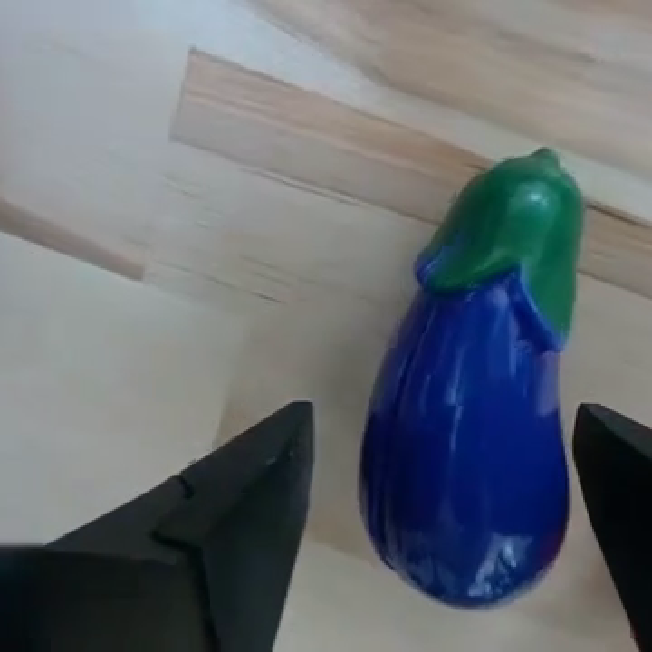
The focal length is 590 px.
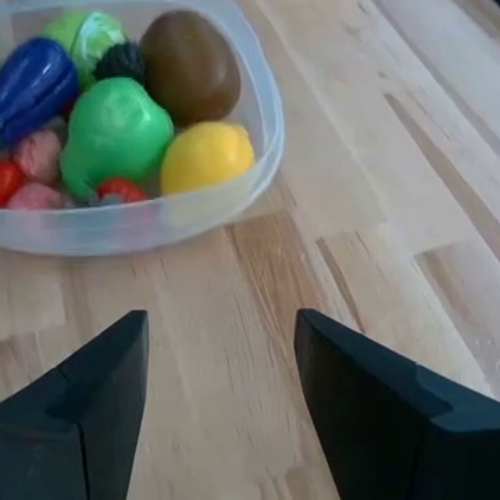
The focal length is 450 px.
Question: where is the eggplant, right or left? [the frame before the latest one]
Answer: right

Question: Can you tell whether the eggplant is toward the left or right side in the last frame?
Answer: left

